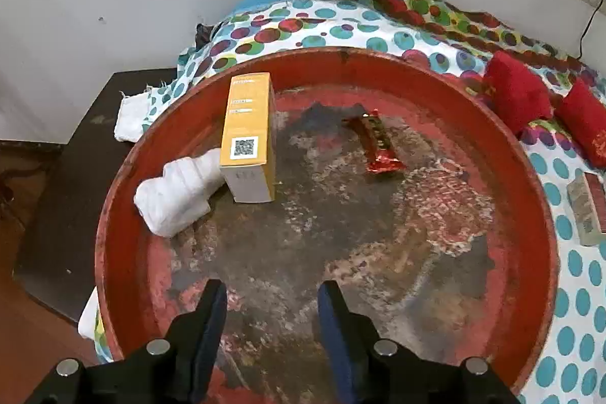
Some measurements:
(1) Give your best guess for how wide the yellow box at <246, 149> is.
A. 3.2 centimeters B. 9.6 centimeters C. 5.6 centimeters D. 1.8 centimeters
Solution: A. 3.2 centimeters
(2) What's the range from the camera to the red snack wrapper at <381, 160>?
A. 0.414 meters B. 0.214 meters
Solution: B. 0.214 meters
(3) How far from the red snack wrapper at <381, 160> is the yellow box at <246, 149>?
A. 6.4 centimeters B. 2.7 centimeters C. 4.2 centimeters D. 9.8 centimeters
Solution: D. 9.8 centimeters
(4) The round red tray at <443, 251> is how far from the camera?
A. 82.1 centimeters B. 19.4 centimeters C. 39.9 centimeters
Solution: B. 19.4 centimeters
